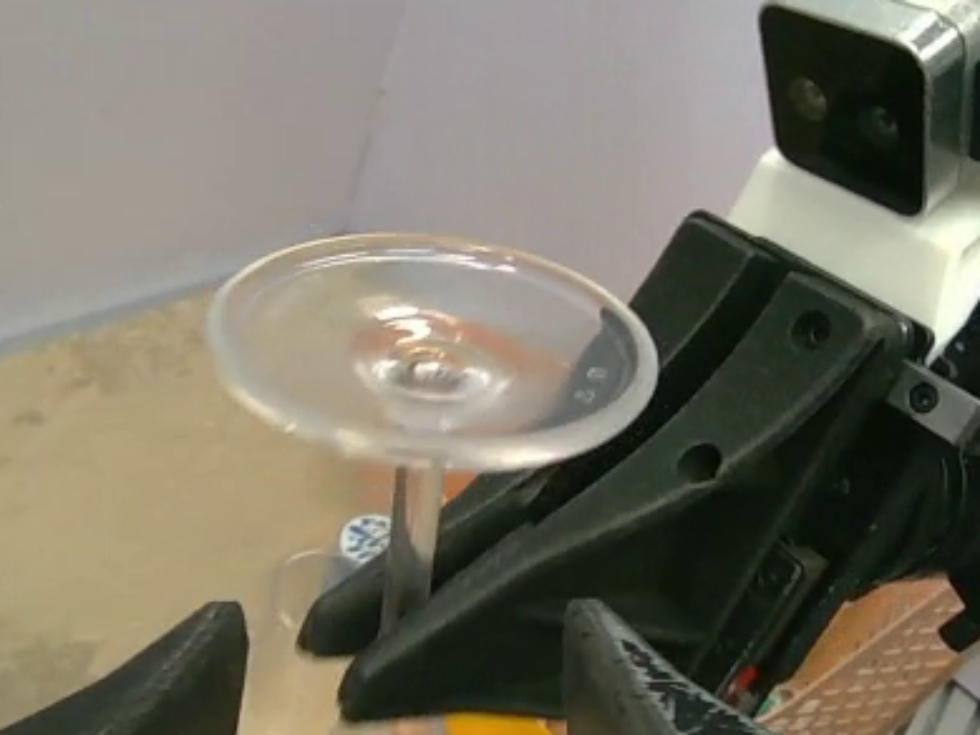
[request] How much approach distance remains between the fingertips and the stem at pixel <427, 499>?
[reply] Around 2.8 centimetres forward.
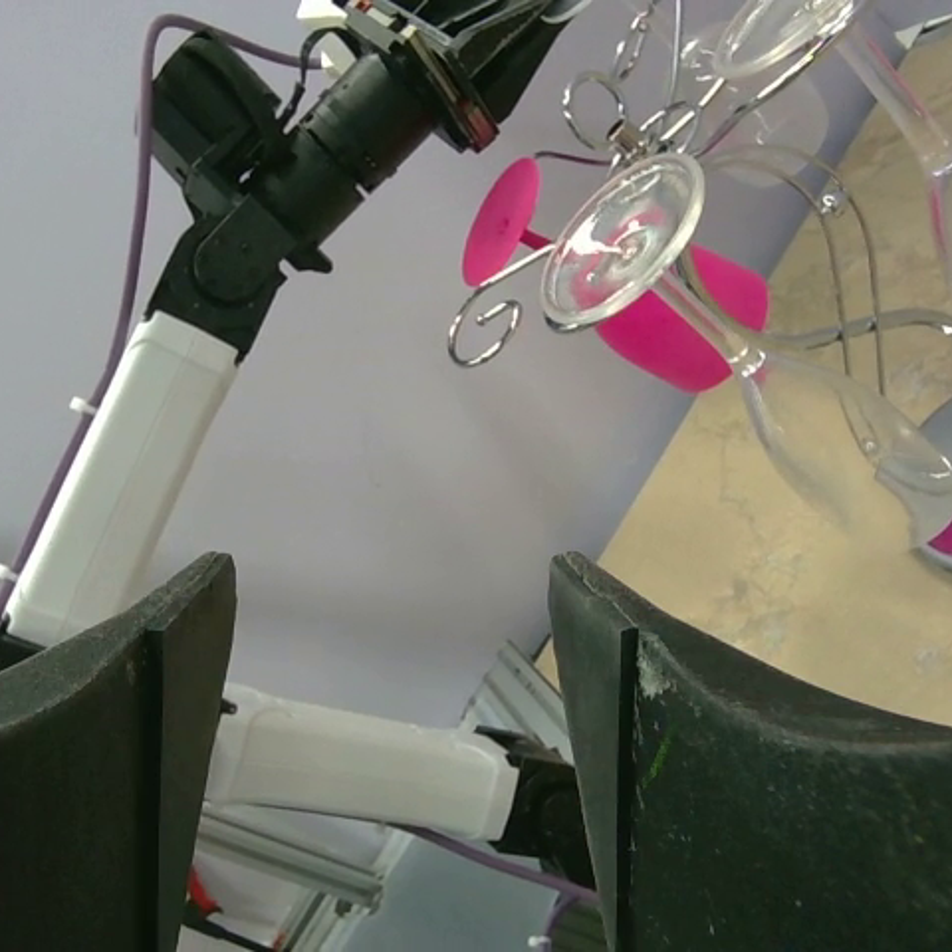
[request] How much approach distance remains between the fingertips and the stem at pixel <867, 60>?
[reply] Around 18.7 centimetres forward.
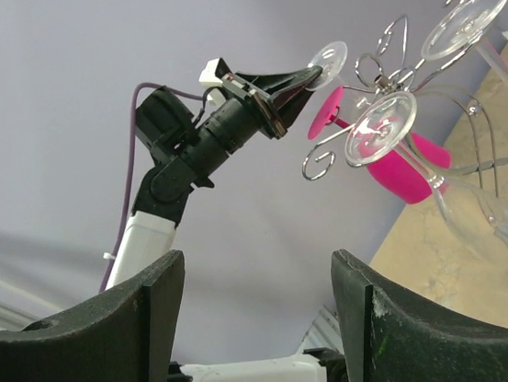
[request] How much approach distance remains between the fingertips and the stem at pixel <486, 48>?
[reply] Around 18.8 centimetres forward.
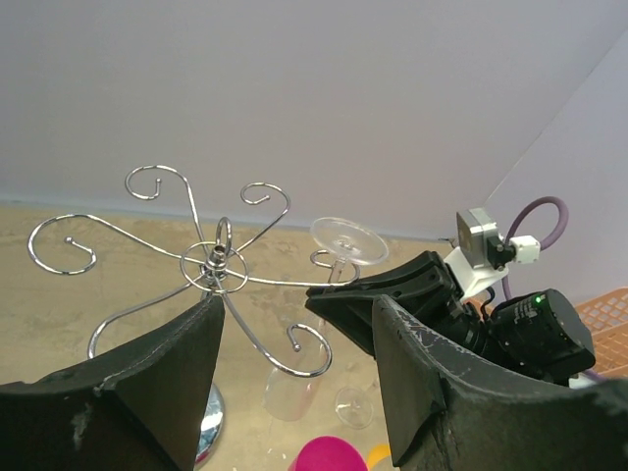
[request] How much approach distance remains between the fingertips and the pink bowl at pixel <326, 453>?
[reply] Around 2.4 centimetres forward.
